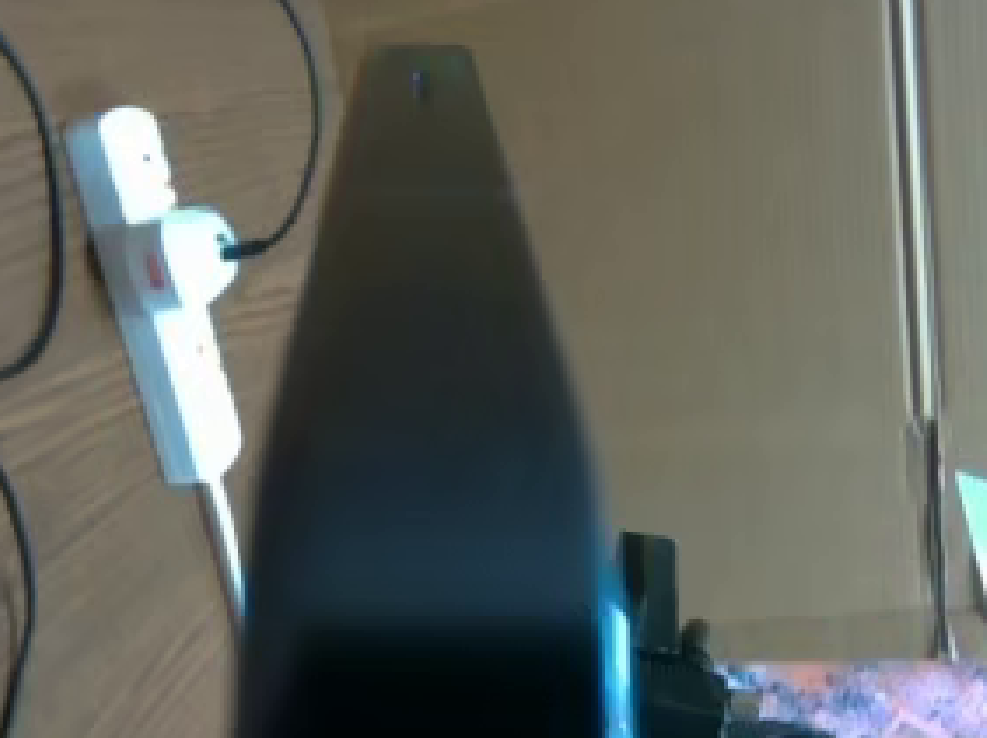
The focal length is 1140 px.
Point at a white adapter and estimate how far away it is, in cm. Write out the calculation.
Pixel: (162, 239)
Edge pixels: (124, 111), (230, 459)
Apparent size = √((230 - 124)² + (459 - 111)²) = 364 px
Real size ≈ 20.0 cm
Depth = focal length · real size / apparent size = 1140 · 20.0 / 364 = 62.6 cm
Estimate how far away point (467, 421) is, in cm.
6.3
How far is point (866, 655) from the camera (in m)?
1.003
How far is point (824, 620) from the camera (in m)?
1.001
